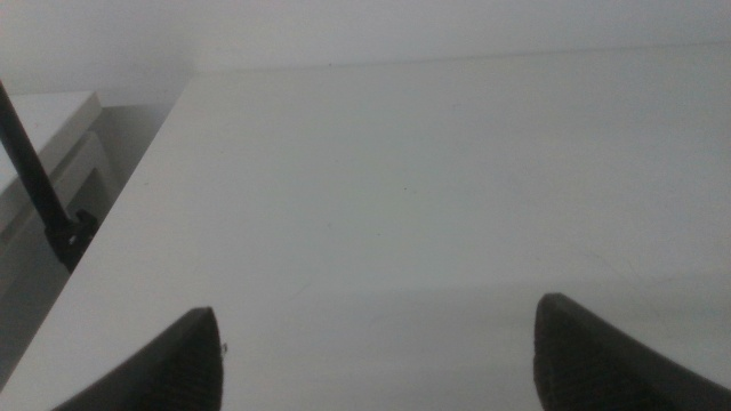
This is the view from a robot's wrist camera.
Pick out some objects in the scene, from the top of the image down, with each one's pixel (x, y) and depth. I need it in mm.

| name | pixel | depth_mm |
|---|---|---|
| white table | [384, 236] | 354 |
| black metal pole | [69, 239] | 459 |

